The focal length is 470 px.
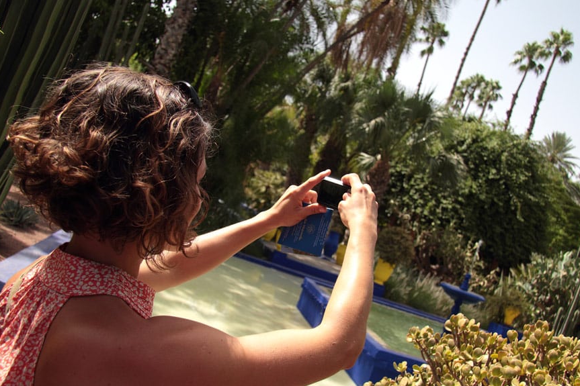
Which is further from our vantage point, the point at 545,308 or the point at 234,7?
the point at 234,7

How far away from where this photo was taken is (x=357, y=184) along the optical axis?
1.19m

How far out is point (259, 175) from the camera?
1321 cm

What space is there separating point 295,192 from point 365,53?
13699mm

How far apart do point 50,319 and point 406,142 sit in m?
10.8

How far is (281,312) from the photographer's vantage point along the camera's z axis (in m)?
5.75

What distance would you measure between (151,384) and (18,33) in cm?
277

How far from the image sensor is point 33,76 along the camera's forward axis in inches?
123

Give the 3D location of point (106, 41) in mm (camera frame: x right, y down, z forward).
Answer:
(-2122, -1759, 5541)

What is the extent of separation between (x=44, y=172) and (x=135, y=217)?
195 mm

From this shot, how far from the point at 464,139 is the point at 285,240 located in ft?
48.0

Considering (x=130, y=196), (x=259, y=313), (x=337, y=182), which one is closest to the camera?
(x=130, y=196)

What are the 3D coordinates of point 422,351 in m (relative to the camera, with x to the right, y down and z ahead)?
(0.60, 0.72, 2.13)

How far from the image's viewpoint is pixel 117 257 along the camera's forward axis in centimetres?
97

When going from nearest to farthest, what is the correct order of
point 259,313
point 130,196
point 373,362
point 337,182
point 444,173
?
point 130,196
point 337,182
point 373,362
point 259,313
point 444,173

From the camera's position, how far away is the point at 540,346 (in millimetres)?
1900

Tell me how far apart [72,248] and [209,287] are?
4978mm

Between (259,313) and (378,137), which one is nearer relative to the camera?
(259,313)

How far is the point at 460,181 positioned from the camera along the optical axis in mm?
12073

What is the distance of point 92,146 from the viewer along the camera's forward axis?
869 mm

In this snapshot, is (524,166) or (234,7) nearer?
(234,7)

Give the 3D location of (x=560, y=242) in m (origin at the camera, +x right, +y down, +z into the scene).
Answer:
(10.11, 1.83, 17.26)

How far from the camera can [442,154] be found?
11771mm
